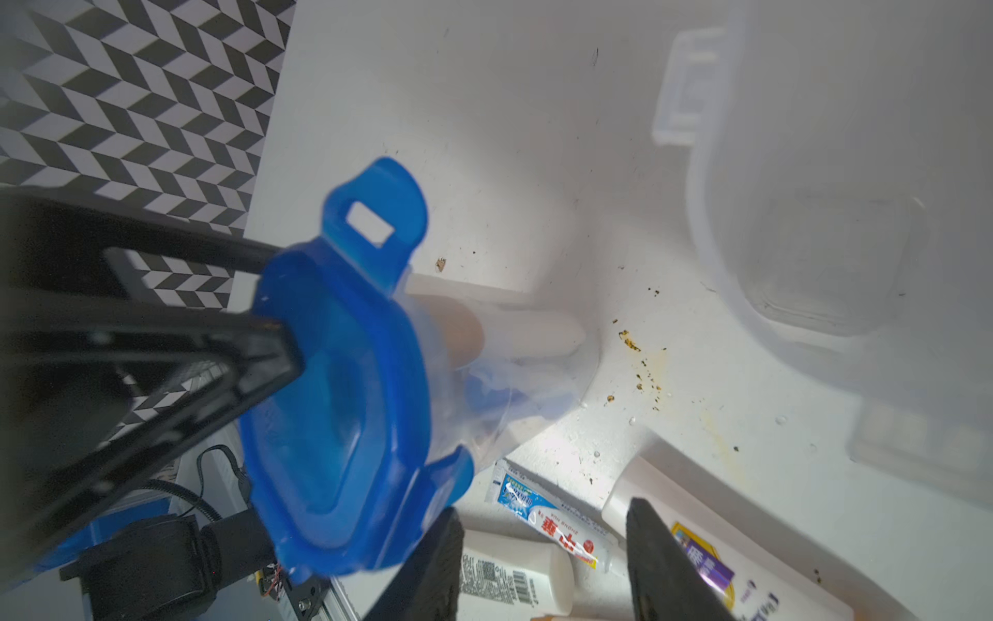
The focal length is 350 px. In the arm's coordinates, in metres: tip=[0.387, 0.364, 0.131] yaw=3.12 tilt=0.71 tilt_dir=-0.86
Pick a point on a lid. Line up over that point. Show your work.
Lid: pixel (349, 497)
Spot straight below the gripper: (625, 431)
Offset right in the picture ≈ -0.035 m
Offset up in the picture ≈ 0.008 m (measured in the arm's xy plane; from this camera angle, the point appears below the landing spot)
Picture right, in the arm's axes = (cos(yaw), sin(yaw)) = (cos(3.12), sin(3.12)) = (-1.000, 0.022)
Picture up, in the arm's axes = (-sin(yaw), cos(yaw)) = (-0.022, -1.000)
Move = offset right · picture right + offset up · picture up = -0.035 · (-1.000, 0.022) + 0.008 · (-0.022, -1.000) = (0.035, -0.009) m
New position = tip + move = (0.387, 0.364) + (0.035, -0.009) = (0.422, 0.355) m
Distance to move = √(0.035² + (-0.009)²) = 0.036 m
Lined up before the move (within 0.02 m)? 0.036 ≥ 0.02, so no
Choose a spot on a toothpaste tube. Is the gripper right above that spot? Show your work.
Toothpaste tube: pixel (553, 518)
Spot straight below the gripper: (625, 431)
Offset right in the picture ≈ -0.042 m
Offset up in the picture ≈ -0.053 m
Picture right, in the arm's axes = (cos(yaw), sin(yaw)) = (cos(3.12), sin(3.12)) = (-1.000, 0.022)
Picture up, in the arm's axes = (-sin(yaw), cos(yaw)) = (-0.022, -1.000)
Move = offset right · picture right + offset up · picture up = -0.042 · (-1.000, 0.022) + (-0.053) · (-0.022, -1.000) = (0.043, 0.052) m
New position = tip + move = (0.387, 0.364) + (0.043, 0.052) = (0.430, 0.416) m
Distance to move = √(0.043² + 0.052²) = 0.067 m
Lined up (within 0.02 m)? 0.067 ≥ 0.02, so no
